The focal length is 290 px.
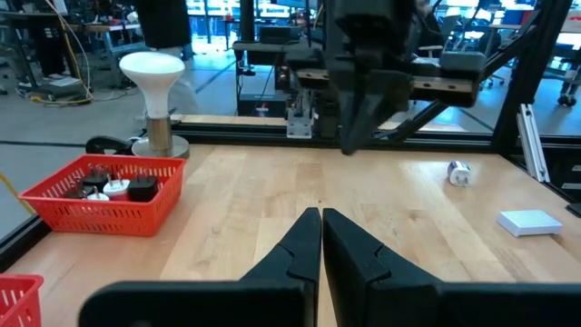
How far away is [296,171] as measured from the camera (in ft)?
1.670

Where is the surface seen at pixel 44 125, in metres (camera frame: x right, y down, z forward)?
(-2.406, -0.395, 2.816)

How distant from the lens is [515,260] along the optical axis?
33.8 centimetres

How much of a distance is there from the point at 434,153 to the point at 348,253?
592 millimetres

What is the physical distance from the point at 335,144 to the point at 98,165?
0.407m

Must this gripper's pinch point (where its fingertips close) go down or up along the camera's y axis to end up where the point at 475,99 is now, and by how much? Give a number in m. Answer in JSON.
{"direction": "up", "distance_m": 0.075}

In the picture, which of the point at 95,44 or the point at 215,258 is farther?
the point at 95,44

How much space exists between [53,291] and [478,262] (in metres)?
0.447

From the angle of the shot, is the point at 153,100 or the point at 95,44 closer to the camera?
the point at 153,100

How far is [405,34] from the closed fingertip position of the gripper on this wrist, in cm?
21.2

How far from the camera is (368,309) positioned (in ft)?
0.198

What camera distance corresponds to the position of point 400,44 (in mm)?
252

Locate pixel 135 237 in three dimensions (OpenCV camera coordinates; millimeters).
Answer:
(-188, 85, 350)

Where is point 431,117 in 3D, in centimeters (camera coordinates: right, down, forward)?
(26.9, -9.5, 56.9)

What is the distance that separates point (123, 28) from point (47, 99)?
1.242m

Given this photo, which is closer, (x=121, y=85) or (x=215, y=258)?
(x=215, y=258)

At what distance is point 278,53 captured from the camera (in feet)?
3.112

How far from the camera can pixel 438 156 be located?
0.583 m

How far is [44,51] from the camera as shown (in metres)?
3.373

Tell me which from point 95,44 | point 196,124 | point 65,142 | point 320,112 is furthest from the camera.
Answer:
point 95,44

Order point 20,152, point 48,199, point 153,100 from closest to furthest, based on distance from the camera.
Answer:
point 48,199, point 153,100, point 20,152

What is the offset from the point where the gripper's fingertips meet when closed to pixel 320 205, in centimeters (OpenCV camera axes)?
(2.9, 3.7, 31.3)

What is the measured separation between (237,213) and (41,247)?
0.223 m

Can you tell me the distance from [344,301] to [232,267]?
10.29 inches

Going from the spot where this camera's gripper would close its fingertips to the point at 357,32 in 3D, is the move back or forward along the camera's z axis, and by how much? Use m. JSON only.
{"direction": "forward", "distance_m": 0.143}

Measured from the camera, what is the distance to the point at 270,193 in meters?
0.445

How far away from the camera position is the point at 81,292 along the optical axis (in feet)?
0.922
